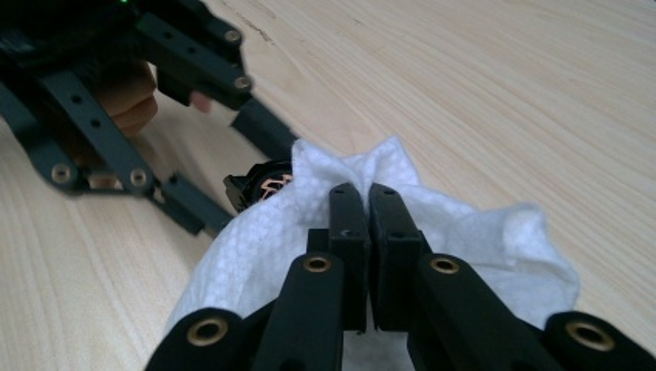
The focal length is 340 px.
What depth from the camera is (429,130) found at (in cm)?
22.9

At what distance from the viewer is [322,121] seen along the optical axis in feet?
0.770

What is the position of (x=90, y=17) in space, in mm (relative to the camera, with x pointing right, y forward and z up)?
(-86, 120, 61)

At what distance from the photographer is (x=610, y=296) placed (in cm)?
16.4

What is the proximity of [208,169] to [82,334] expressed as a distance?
0.343ft

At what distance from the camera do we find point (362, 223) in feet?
0.258

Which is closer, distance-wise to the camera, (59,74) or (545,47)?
(59,74)

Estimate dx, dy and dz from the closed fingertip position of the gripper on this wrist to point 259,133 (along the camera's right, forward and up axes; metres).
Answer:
(-0.039, 0.038, 0.030)

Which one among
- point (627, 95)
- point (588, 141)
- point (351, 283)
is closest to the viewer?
point (351, 283)

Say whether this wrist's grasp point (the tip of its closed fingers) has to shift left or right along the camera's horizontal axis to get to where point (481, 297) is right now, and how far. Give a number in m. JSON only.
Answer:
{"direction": "right", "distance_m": 0.018}

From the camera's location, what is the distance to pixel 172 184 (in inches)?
5.11

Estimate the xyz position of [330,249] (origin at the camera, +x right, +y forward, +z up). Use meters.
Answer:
(0.001, 0.073, -0.014)

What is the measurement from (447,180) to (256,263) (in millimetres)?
146

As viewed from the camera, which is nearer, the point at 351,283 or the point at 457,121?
the point at 351,283

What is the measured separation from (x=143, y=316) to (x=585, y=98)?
0.319 metres

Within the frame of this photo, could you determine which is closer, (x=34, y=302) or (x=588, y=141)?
(x=34, y=302)

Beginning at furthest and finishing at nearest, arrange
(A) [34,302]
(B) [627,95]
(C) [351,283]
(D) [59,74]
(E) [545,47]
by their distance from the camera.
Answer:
(E) [545,47], (B) [627,95], (A) [34,302], (D) [59,74], (C) [351,283]

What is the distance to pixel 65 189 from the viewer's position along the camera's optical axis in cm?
11.3

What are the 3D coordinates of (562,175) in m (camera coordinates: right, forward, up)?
(0.145, 0.206, 0.006)

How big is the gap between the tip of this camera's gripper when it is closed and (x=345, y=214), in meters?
0.029

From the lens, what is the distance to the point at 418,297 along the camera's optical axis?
6.6 centimetres

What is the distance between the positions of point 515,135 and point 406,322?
0.650 feet

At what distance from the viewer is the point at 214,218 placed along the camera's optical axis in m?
0.132

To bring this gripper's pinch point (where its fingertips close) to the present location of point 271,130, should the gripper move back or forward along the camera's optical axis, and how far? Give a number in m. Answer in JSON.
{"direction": "forward", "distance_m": 0.035}

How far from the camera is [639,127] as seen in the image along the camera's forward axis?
0.229m

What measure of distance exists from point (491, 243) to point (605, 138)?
19.1 cm

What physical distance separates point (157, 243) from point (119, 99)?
76 mm
